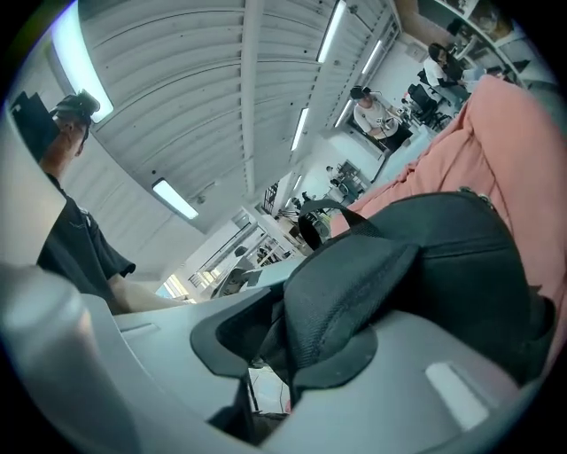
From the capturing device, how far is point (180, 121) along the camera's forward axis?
3.987 ft

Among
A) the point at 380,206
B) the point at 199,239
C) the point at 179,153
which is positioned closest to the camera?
the point at 380,206

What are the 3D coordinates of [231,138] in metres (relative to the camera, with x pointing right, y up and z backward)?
(-1.014, 1.627, -2.187)

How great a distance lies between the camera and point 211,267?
325.3 centimetres

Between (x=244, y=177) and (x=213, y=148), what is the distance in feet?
4.876

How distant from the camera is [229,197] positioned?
3.640 meters

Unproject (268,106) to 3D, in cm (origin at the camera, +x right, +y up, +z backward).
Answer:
(-32.4, 235.3, -215.6)

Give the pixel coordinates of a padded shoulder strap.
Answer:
(345, 301)

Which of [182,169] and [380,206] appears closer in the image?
[380,206]

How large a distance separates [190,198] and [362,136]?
728.7 cm

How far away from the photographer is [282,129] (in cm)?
309.6

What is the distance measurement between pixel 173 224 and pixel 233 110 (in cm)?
247.7

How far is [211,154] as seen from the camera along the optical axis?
210.5 cm

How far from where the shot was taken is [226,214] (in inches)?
156.06

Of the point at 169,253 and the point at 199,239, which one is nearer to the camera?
the point at 169,253

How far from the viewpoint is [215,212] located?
11.901ft

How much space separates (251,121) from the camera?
1.961 meters

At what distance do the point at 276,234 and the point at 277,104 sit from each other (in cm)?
332.7
